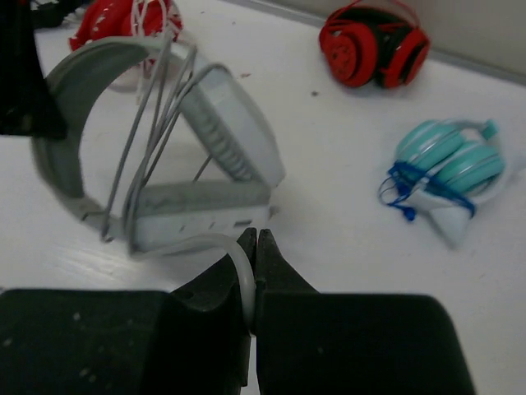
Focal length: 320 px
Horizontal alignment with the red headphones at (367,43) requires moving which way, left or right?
Right

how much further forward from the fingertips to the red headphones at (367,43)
Roughly 36.1 centimetres

